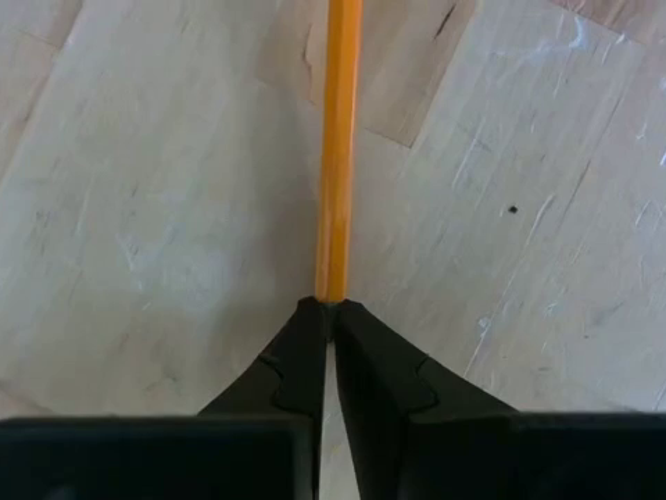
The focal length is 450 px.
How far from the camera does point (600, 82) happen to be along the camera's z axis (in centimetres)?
11.4

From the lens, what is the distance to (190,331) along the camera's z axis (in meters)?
0.10

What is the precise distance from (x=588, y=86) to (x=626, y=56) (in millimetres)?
12

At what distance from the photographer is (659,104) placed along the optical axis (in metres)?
0.12

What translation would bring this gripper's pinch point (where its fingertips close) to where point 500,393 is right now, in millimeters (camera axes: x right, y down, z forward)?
(38, 16, 1)

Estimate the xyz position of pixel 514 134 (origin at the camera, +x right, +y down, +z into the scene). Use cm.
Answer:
(4.3, -2.8, 11.1)

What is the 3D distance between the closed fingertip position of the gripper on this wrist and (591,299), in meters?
0.06

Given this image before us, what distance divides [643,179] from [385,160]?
0.06m

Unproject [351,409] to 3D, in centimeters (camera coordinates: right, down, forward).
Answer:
(0.4, 3.1, 9.0)

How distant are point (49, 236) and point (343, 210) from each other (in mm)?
68

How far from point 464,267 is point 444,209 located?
0.57 inches

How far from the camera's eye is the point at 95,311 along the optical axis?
0.10 meters

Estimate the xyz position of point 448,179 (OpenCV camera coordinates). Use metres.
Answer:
(0.027, -0.017, 0.110)

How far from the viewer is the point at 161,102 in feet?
0.33

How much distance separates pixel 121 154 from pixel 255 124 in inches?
1.26

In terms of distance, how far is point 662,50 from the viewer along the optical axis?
116mm

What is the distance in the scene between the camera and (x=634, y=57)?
115mm

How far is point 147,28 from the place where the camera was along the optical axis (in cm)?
10.2

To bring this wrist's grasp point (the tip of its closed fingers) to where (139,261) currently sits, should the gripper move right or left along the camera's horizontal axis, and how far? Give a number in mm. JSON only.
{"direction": "left", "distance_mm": 46}

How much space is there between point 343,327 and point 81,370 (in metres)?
0.06

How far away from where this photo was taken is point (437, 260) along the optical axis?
0.358ft
